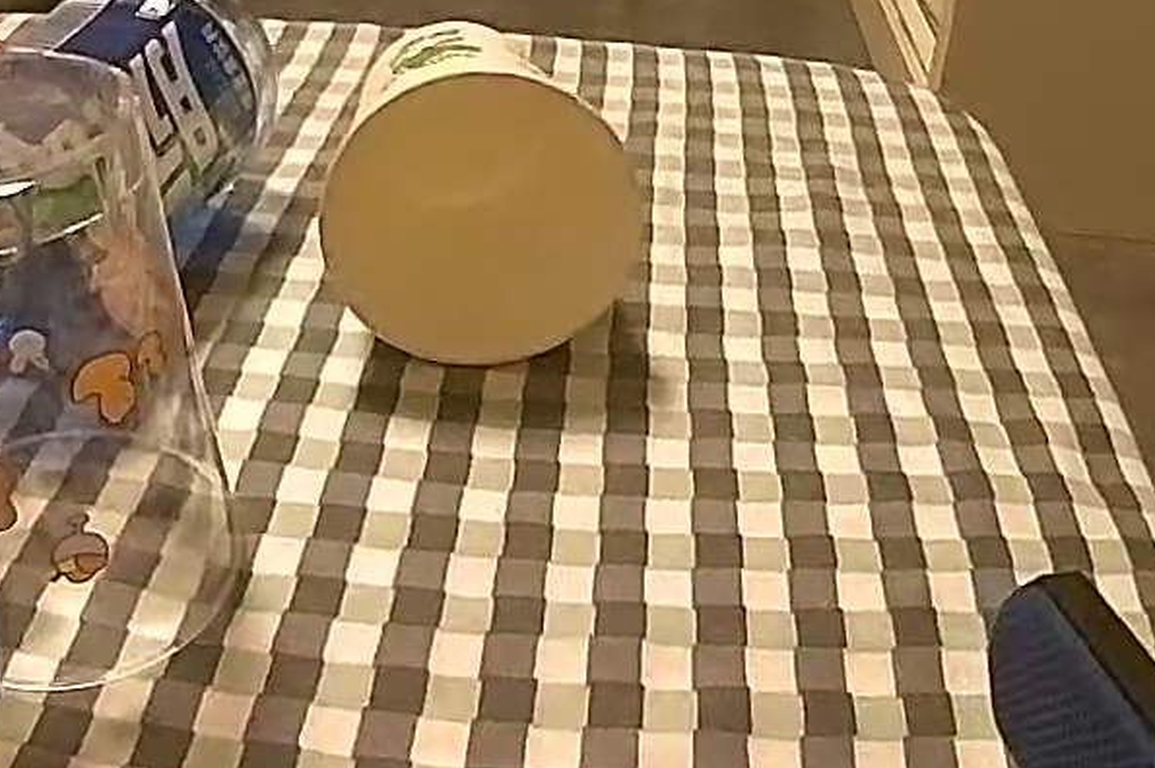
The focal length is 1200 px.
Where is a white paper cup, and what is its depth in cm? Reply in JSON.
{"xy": [482, 196], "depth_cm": 26.1}
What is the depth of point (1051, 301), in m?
0.306
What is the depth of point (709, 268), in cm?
31.7
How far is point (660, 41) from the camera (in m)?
1.805
